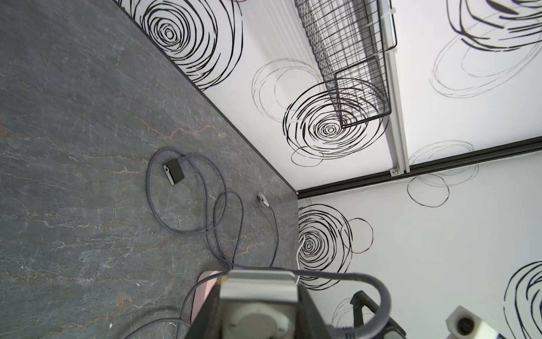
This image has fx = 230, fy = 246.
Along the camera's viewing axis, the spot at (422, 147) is 77.6 cm out.
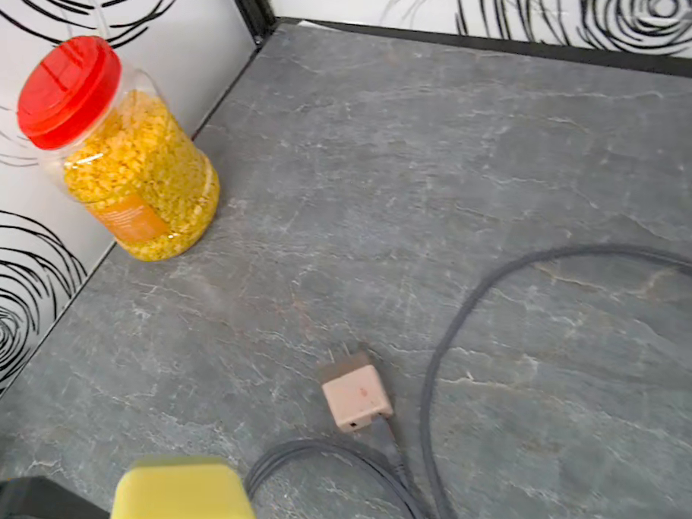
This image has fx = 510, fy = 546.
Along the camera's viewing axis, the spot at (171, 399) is 46.1 cm out.
